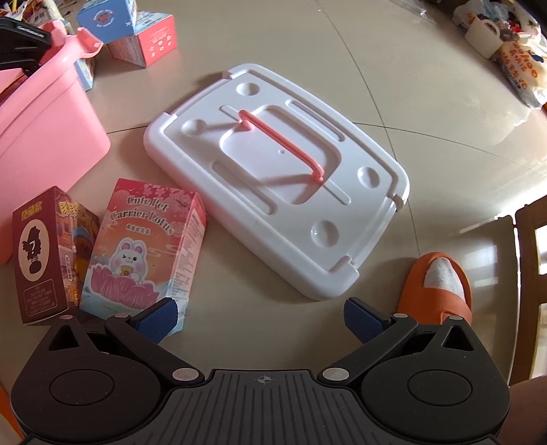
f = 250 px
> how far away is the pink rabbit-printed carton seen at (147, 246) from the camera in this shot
That's 170 millimeters.
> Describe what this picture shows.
A black gripper is over a shiny beige tiled floor with a white lid that has a pinkish-red handle, a pink bin, several printed boxes, and an orange item at the right.
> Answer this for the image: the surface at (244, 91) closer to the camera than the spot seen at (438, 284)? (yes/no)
No.
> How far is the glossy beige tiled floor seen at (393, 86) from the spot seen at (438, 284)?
Somewhere around 336 millimeters.
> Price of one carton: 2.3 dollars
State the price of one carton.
2.3 dollars
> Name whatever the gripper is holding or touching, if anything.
Nothing
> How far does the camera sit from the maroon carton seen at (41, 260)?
145 millimeters from the camera.
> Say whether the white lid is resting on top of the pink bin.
No, it isn't.
